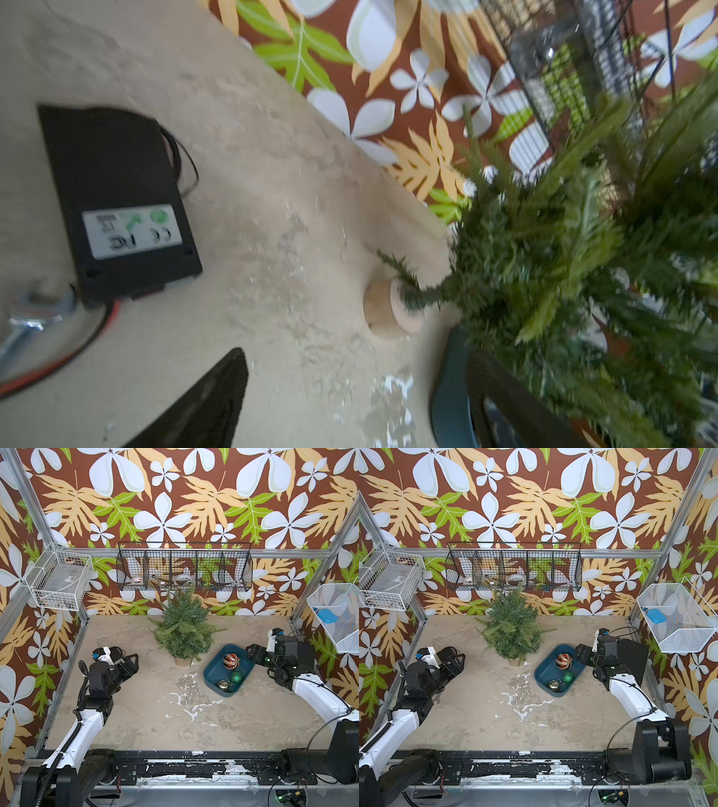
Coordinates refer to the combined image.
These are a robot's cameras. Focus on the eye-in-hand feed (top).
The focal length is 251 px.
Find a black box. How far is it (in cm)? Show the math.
Pixel: (116, 201)
Endpoints: (102, 107), (145, 296)
Size in the image = sqrt((145 - 102)^2 + (296 - 107)^2) = 194 px
Real size ≈ 14.5 cm
Depth = focal length * real size / size in the image = 251 * 14.5 / 194 = 18.8 cm
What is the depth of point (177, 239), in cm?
20.0
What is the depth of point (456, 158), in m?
0.56
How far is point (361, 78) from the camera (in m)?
0.44
